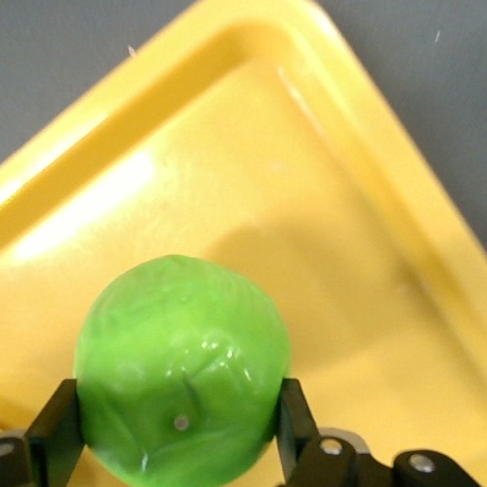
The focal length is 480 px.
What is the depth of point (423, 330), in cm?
21.7
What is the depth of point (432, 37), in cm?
19.9
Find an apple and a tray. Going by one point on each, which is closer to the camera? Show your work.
Apple: pixel (183, 353), depth ≈ 13.2 cm
Tray: pixel (243, 146), depth ≈ 21.6 cm
Depths: 13.2 < 21.6
Closer to the camera: apple
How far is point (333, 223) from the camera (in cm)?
21.5
